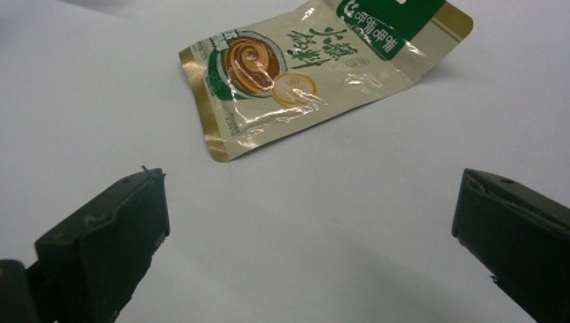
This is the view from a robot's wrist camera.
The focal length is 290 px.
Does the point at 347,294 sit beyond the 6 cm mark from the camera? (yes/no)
yes

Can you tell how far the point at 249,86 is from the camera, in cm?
The camera is 19.4 cm from the point at 249,86.

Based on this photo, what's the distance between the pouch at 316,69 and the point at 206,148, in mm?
Around 91 mm, point to point.

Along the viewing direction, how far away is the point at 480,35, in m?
Depth: 0.211 m.

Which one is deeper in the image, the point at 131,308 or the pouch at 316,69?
The pouch at 316,69 is more distant.

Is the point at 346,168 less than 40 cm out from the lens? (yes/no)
yes

